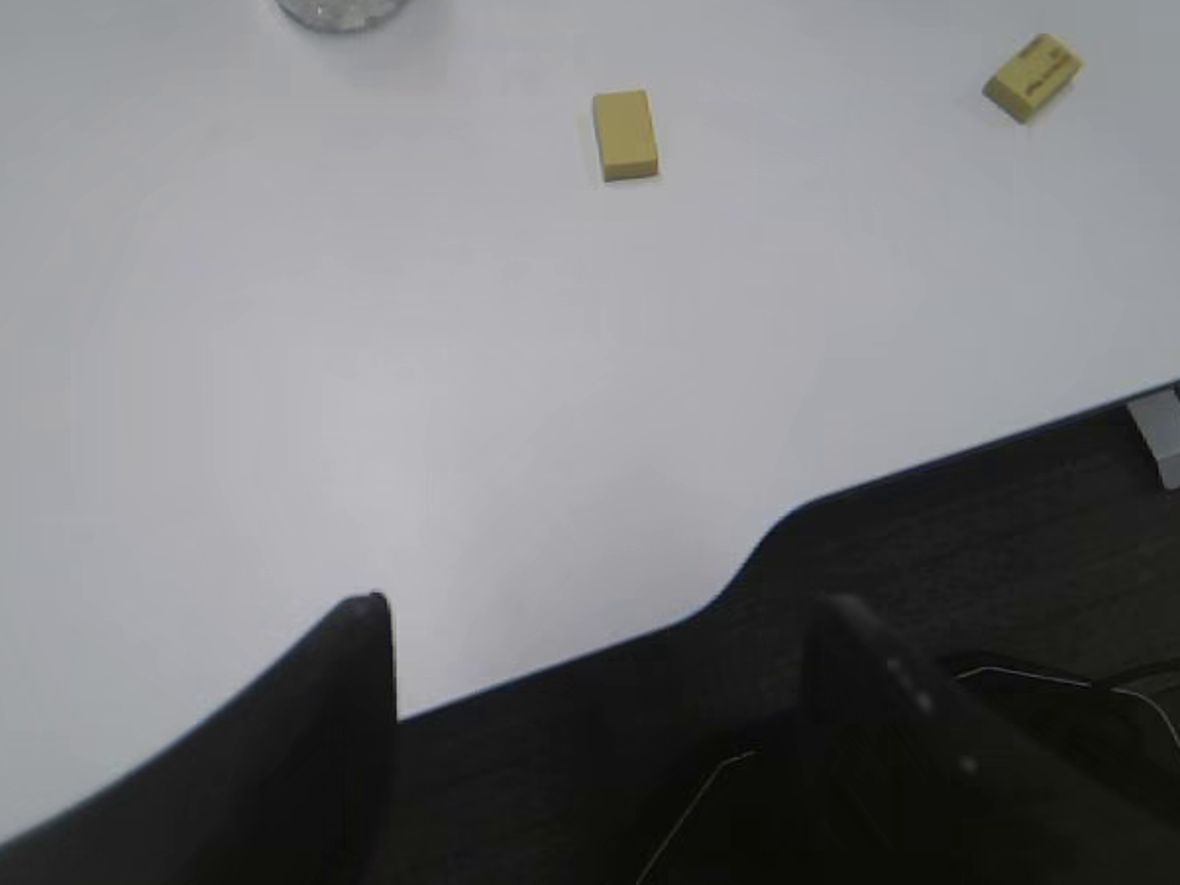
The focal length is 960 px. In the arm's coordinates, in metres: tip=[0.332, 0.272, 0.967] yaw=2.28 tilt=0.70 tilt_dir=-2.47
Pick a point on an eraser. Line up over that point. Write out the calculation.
Eraser: at (627, 132)
Going straight down, the gripper lands at: (549, 735)
Gap right in the image ≈ 0.023 m
Gap up in the image ≈ 0.212 m
Image right, in the arm's axes = (cos(yaw), sin(yaw)) = (cos(2.28), sin(2.28)) = (-0.651, 0.759)
Image up, in the arm's axes = (-sin(yaw), cos(yaw)) = (-0.759, -0.651)
Move = gap right · image right + gap up · image up = 0.023 · (-0.651, 0.759) + 0.212 · (-0.759, -0.651) = (-0.176, -0.121) m
Target = tip + move = (0.332, 0.272) + (-0.176, -0.121) = (0.156, 0.151) m
Distance to move = √((-0.176)² + (-0.121)²) = 0.214 m
Lined up before the move (within 0.02 m)? 0.214 ≥ 0.02, so no
